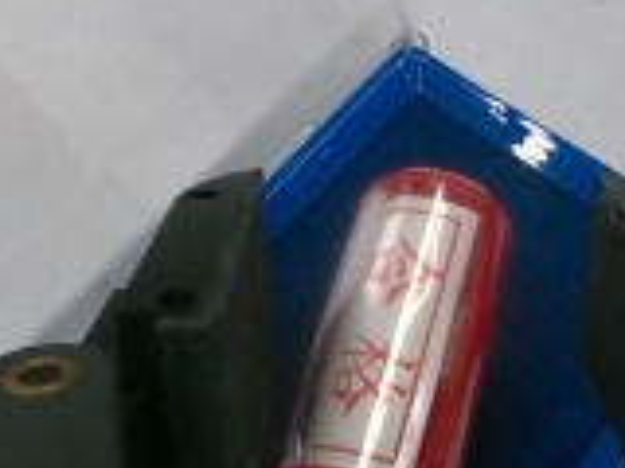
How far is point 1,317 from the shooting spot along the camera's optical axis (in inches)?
6.58

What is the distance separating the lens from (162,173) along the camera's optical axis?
182 mm

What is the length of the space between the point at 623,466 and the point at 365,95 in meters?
0.083

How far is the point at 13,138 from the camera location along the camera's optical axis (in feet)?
0.619

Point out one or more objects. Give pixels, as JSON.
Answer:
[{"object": "red stamp", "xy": [392, 368]}]

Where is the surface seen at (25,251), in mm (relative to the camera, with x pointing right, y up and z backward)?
(-57, -4, -174)

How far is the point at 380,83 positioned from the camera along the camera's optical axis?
16.8cm

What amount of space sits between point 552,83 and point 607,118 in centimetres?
1.5

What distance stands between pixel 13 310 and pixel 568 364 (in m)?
0.105

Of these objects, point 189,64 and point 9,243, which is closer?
point 9,243

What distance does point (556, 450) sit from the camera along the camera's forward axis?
0.439ft

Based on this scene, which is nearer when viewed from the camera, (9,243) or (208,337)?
(208,337)

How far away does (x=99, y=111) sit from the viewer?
0.629 ft

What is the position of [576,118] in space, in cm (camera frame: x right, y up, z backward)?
(5.8, 2.5, -18.6)

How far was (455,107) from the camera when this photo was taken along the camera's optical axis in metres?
0.169

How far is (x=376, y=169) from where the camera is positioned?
163mm

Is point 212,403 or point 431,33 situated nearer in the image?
point 212,403

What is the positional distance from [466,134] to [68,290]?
0.084m
